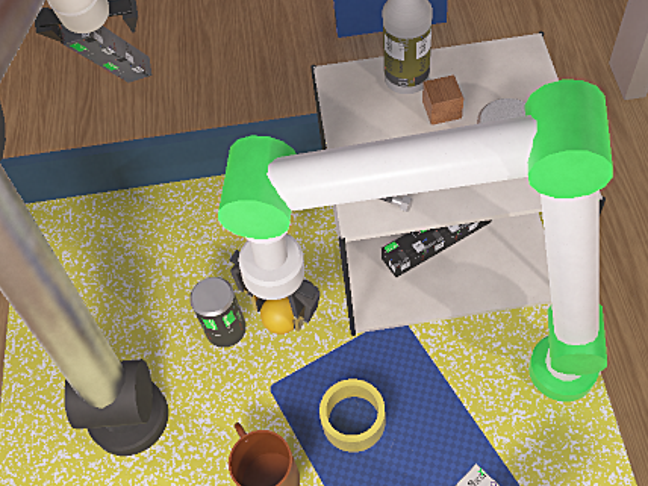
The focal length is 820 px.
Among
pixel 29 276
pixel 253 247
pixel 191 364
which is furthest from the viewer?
pixel 191 364

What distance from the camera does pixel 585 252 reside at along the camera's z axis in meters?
0.890

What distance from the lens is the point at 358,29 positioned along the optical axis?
2854mm

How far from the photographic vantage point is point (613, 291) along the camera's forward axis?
229.3cm

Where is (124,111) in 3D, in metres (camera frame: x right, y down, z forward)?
(-0.670, -0.444, 2.784)

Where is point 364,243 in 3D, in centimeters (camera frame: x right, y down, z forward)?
(6.8, 0.0, 137.7)

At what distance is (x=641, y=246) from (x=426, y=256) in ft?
4.167

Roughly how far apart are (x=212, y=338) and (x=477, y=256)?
44.9cm

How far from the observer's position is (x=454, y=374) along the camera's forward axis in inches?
49.35

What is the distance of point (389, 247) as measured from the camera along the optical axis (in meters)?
1.325

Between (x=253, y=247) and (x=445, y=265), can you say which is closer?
(x=253, y=247)

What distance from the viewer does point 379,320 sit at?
1301 mm

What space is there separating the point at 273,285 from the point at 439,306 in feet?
1.305

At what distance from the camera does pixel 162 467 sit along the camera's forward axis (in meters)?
1.218

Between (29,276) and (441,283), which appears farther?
(441,283)

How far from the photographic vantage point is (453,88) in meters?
1.111

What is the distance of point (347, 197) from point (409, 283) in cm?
52.3
